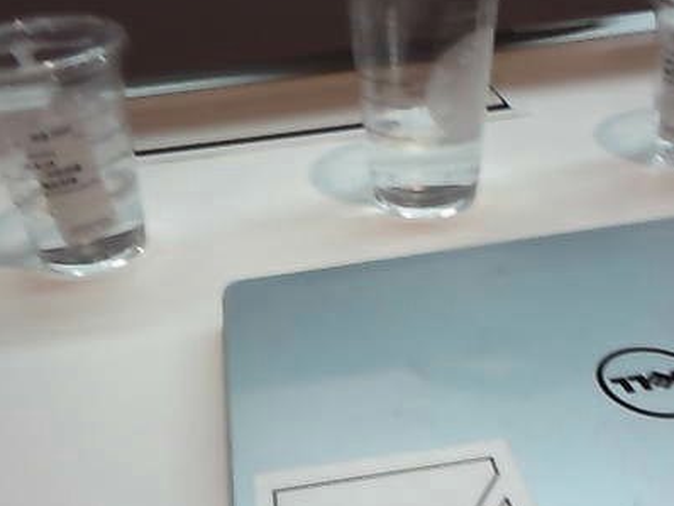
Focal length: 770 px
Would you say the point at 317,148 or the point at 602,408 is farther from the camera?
the point at 317,148
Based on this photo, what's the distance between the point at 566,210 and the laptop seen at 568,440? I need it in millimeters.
212 millimetres
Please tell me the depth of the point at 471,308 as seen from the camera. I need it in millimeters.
345 millimetres
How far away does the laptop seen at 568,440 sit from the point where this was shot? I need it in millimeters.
273 millimetres
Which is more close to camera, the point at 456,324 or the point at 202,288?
the point at 456,324
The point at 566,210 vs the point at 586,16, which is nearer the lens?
the point at 566,210
